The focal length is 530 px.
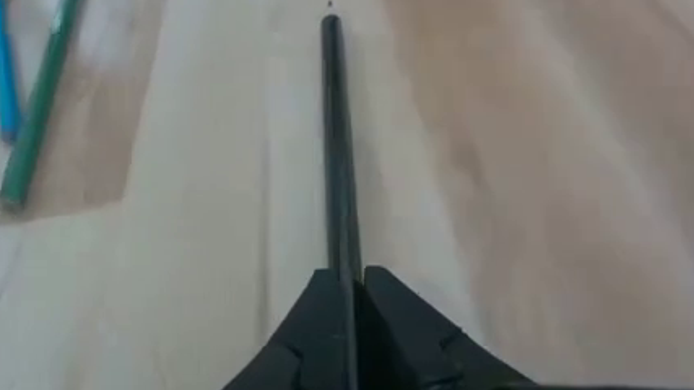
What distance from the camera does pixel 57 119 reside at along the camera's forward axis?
0.597ft

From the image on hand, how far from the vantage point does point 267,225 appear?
0.136 metres

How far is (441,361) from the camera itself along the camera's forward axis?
0.068 meters

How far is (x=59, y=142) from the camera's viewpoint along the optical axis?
172 millimetres

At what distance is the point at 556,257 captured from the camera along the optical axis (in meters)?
0.120

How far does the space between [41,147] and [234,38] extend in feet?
0.264

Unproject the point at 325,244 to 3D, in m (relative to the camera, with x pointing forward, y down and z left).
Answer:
(0.130, 0.012, 0.006)

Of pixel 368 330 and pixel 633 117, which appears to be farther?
pixel 633 117

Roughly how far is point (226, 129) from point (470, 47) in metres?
0.081

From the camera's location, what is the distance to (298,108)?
6.50 inches

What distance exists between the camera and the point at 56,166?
164 millimetres

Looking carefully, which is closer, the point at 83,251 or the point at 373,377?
the point at 373,377

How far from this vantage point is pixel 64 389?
0.369 ft

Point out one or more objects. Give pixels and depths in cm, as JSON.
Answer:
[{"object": "black pencil", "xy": [335, 132], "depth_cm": 15.1}]

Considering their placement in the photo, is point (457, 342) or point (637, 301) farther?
point (637, 301)

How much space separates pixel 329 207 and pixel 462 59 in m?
0.070

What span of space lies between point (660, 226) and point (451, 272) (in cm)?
4.6

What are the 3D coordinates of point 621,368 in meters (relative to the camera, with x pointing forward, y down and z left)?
(0.103, 0.032, -0.050)
